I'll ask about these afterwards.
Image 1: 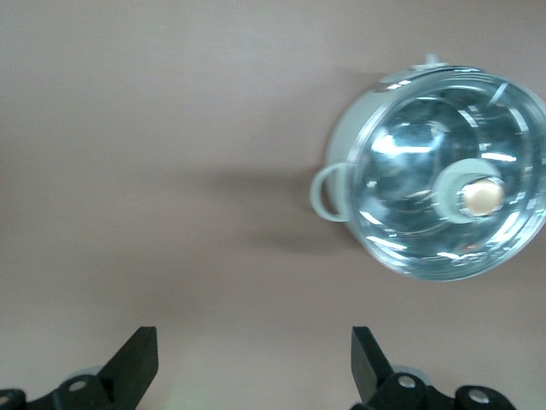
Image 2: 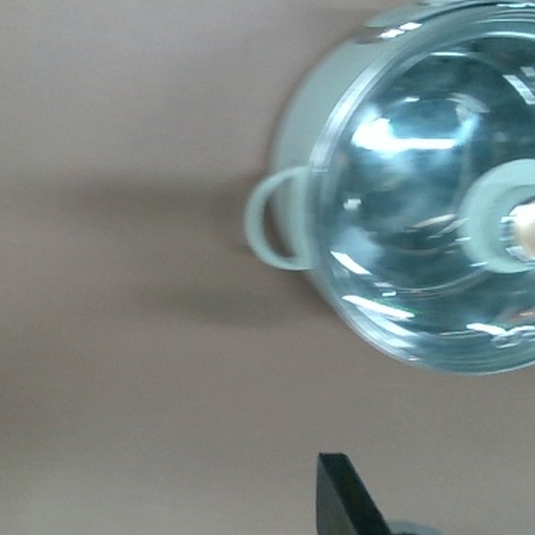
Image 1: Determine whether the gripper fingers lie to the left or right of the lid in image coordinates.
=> Left
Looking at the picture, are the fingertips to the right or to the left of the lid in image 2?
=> Left
